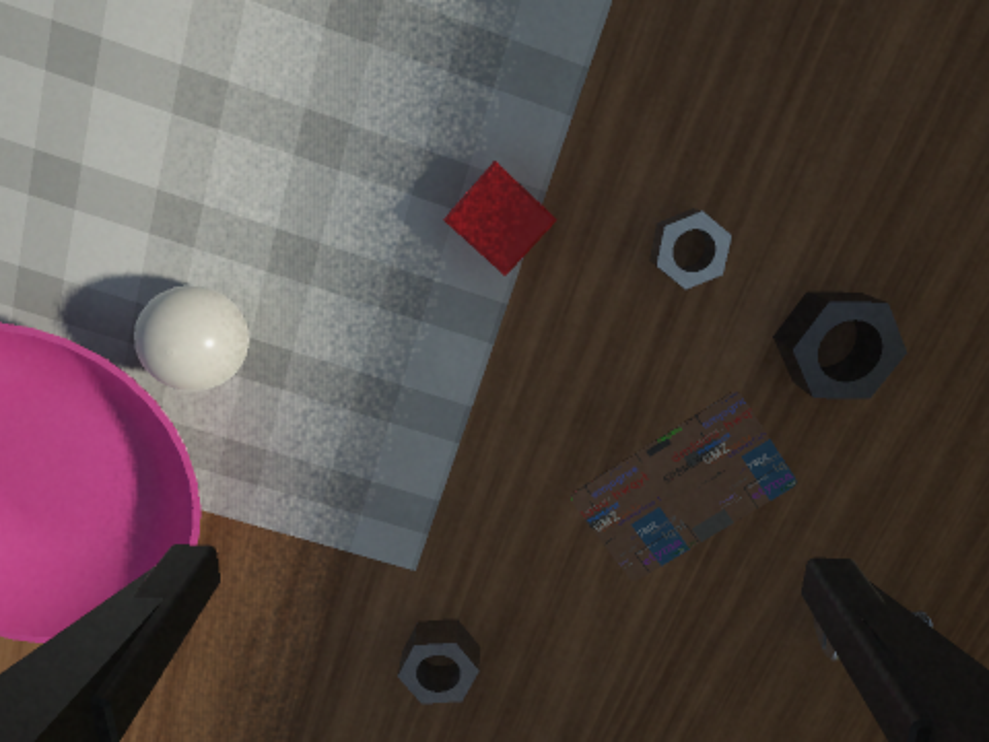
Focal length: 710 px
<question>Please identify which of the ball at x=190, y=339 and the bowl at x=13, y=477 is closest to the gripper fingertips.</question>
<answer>ball</answer>
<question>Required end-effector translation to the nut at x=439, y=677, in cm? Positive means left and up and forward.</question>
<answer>[+3.3, -18.4, +17.3]</answer>
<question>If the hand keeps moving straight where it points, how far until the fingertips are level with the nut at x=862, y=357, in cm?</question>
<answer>18.3</answer>
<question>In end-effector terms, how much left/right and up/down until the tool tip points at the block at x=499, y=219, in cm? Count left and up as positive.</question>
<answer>[+0.5, +2.7]</answer>
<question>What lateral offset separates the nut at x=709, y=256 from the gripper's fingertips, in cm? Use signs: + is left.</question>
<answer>-7.5</answer>
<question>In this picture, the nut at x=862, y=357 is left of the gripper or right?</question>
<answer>right</answer>
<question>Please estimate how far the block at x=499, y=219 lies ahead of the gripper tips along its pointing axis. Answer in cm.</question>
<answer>17.1</answer>
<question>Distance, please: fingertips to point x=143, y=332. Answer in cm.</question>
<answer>19.9</answer>
